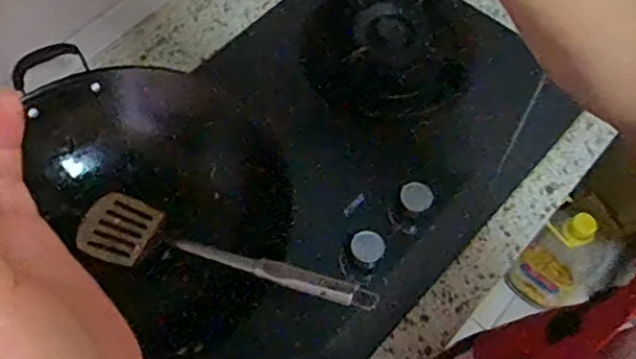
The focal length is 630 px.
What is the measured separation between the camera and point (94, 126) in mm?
710

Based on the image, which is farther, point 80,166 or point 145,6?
point 145,6

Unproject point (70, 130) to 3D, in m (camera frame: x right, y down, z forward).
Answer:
(-0.278, -0.054, 0.704)

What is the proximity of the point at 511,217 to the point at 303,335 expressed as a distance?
30.1cm

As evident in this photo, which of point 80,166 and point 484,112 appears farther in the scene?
point 484,112

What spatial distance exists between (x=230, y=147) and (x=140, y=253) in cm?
16.6

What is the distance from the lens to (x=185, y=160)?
73.3 centimetres

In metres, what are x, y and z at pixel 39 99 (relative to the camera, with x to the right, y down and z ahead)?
(-0.305, -0.087, 0.687)

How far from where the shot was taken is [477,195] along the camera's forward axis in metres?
0.82

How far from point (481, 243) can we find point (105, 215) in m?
0.45

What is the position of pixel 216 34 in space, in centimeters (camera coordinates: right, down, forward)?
(-15.0, -21.3, 92.5)

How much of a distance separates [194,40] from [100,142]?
0.27 meters

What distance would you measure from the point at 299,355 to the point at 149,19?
1.674 feet

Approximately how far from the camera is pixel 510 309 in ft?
5.03

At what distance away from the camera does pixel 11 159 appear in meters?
0.26

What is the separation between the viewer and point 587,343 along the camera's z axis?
34.4 centimetres

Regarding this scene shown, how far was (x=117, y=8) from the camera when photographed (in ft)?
2.69

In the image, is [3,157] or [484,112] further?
[484,112]

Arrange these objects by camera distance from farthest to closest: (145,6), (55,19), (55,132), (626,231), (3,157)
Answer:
(626,231) → (145,6) → (55,19) → (55,132) → (3,157)

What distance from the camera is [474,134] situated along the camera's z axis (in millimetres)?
845

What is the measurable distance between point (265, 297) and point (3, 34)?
1.422ft

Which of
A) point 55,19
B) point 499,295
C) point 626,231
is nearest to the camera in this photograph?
point 55,19

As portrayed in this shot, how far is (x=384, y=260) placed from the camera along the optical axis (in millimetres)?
751
